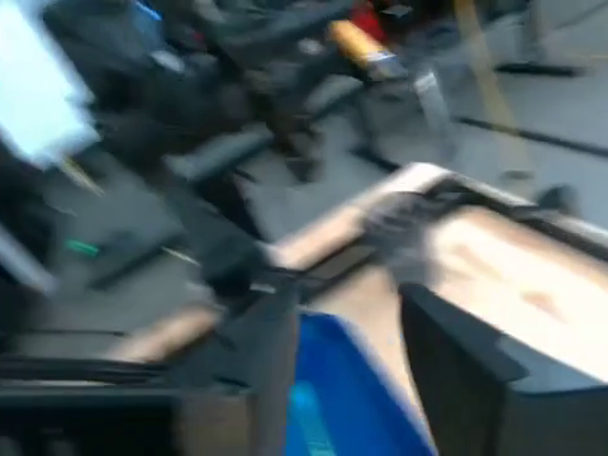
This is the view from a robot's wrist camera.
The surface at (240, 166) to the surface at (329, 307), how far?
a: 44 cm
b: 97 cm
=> a
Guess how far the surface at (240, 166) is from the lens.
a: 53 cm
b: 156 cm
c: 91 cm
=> c
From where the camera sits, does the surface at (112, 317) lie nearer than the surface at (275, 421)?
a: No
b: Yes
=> a
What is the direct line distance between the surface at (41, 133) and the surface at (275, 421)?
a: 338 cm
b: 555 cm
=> a
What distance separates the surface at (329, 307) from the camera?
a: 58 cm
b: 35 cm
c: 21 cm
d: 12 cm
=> a
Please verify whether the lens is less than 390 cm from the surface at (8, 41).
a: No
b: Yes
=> b
